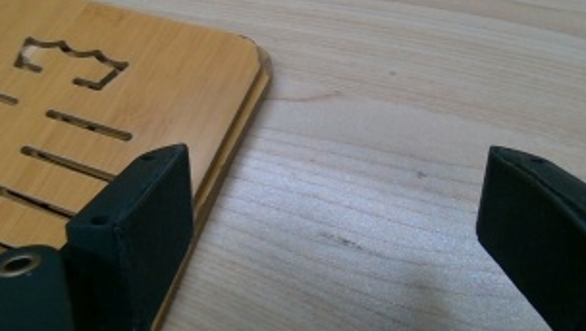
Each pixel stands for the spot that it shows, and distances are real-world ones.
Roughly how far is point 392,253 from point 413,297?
0.55 inches

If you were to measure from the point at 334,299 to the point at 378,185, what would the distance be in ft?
0.13

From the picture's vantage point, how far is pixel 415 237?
129mm

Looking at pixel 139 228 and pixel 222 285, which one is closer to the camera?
pixel 139 228

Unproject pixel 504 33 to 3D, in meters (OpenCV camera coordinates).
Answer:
(0.085, -0.053, 0.164)

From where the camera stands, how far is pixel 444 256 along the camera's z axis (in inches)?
4.96

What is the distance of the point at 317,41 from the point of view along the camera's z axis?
169 millimetres

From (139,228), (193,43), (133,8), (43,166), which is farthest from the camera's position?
(133,8)

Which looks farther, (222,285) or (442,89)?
(442,89)

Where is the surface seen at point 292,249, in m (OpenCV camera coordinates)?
(0.000, 0.026, 0.131)

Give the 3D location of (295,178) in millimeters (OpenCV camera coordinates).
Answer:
(1, 4, 142)

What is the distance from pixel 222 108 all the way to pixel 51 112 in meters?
0.06

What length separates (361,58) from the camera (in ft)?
0.54

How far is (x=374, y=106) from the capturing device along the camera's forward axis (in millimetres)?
152

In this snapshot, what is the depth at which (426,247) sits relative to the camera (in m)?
0.13

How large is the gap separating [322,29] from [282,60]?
0.075 ft

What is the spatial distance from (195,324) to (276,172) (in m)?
0.05

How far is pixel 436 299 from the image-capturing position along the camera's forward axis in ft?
0.40

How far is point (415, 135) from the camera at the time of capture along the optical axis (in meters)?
0.15

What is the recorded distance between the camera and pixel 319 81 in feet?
0.52

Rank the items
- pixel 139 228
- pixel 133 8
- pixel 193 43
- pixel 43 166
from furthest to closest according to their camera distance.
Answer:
pixel 133 8
pixel 193 43
pixel 43 166
pixel 139 228

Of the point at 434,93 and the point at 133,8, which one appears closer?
the point at 434,93

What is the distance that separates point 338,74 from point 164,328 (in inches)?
4.17
